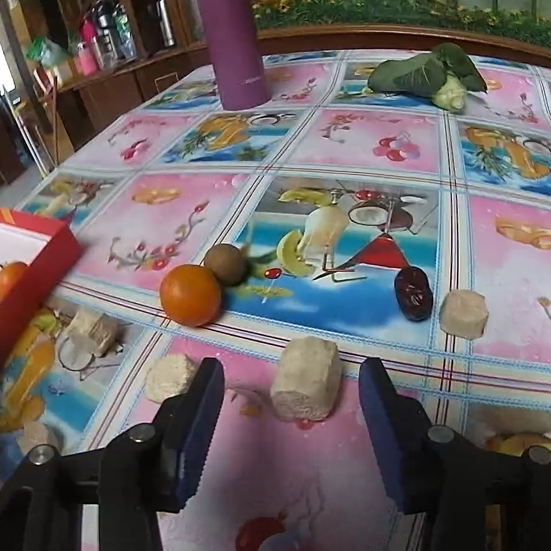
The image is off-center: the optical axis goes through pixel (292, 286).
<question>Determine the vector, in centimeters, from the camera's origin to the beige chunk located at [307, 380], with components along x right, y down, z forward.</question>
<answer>(0.7, 3.8, 12.7)</answer>
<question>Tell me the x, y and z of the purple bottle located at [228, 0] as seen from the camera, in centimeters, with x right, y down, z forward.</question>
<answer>(-6.8, -31.3, 29.6)</answer>
